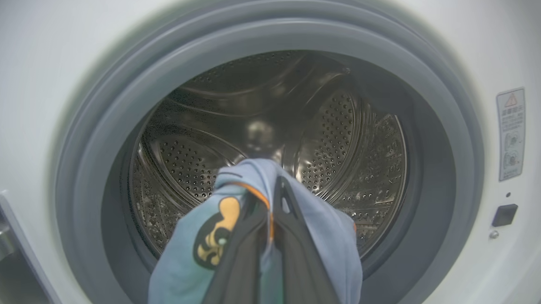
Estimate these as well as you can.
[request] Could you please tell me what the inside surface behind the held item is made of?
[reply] Shiny, perforated metal
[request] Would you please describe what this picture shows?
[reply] A dark two-fingered gripper holds a light blue piece of fabric with an orange edge and a cartoon-like print in front of the open drum of a white front-loading washing machine.
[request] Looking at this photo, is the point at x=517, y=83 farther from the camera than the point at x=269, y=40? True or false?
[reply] True.
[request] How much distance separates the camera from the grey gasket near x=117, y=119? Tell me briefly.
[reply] Maybe 110 millimetres.
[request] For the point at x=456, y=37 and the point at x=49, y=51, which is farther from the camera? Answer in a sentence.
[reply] The farther one is the point at x=456, y=37.
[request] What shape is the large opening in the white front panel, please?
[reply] Round
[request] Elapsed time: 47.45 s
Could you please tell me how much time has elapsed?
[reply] The elapsed time is 47.45 s.
